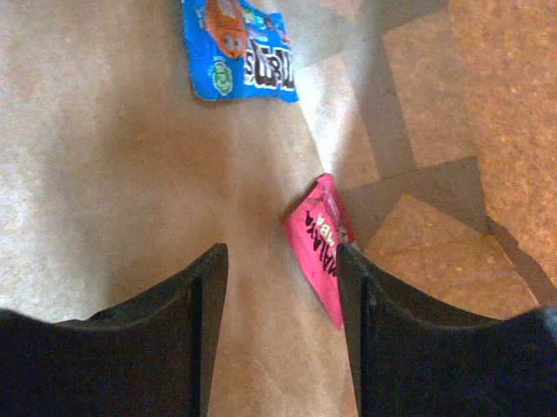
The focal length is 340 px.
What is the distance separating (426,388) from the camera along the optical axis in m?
0.061

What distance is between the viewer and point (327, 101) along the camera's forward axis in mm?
299

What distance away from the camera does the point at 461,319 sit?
0.068 m

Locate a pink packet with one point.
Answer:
[320, 248]

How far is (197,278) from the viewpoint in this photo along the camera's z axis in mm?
100

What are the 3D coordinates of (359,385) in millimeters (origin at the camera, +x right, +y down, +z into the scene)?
(23, 53, 104)

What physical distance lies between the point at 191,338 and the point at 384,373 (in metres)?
0.049

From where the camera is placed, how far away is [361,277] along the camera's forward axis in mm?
101

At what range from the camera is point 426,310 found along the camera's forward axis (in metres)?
0.075

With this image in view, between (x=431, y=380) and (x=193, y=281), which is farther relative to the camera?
(x=193, y=281)

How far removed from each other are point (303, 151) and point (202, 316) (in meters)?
0.202

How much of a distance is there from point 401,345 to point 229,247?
18.2 cm

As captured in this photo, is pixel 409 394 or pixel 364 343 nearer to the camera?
pixel 409 394

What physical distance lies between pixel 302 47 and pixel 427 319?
0.264 metres

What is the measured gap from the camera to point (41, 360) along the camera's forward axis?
4.0 cm

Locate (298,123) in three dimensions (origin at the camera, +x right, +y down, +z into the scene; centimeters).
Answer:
(1.2, -7.3, 27.8)

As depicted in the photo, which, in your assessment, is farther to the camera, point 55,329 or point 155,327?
point 155,327

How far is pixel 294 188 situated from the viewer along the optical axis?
10.88 inches
